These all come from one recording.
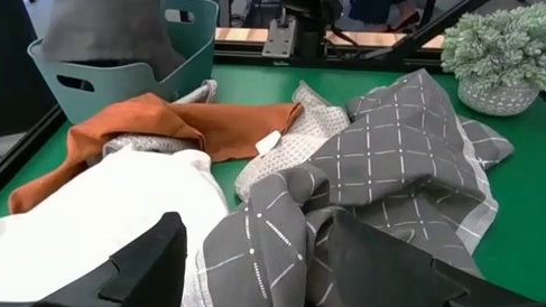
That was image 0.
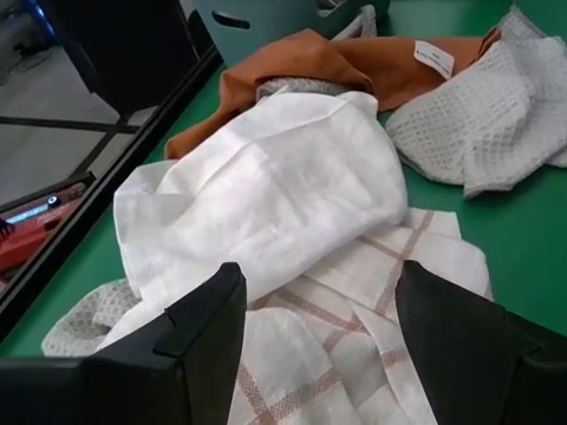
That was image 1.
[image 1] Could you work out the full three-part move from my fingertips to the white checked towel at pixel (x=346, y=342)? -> Move the gripper 0.9 inches to the right, 3.2 inches down and 3.0 inches forward.
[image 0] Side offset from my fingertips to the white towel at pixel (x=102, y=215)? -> It's 4.2 inches to the left.
